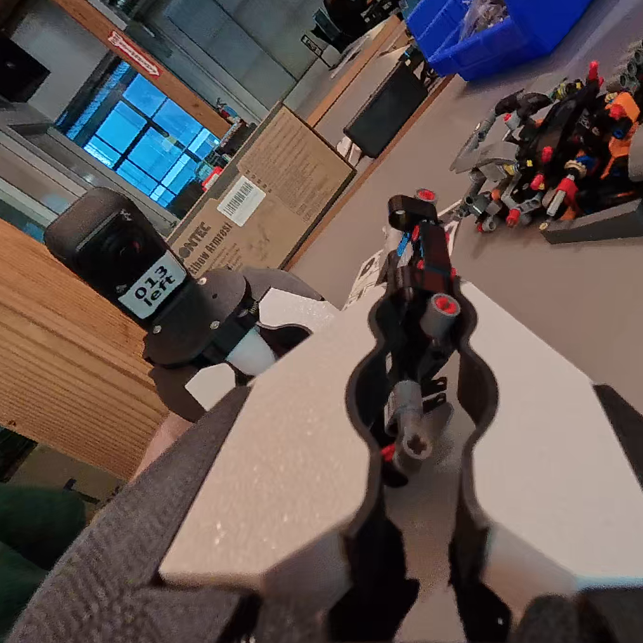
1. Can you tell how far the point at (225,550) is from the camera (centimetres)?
6.9 cm
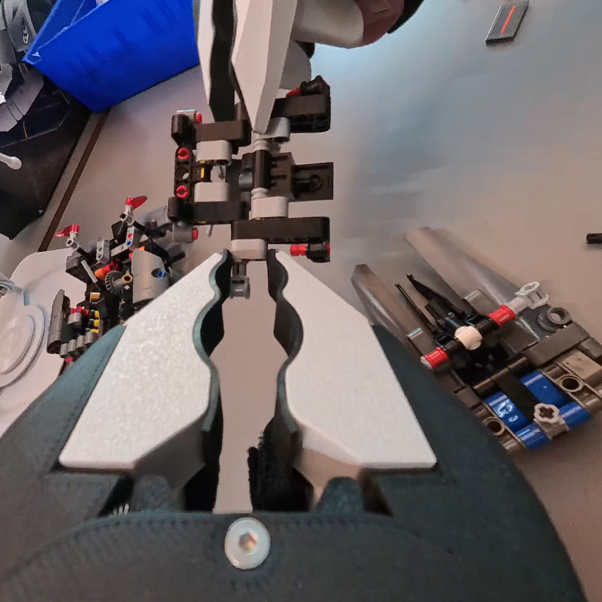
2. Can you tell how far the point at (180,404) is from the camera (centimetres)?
7.1 cm
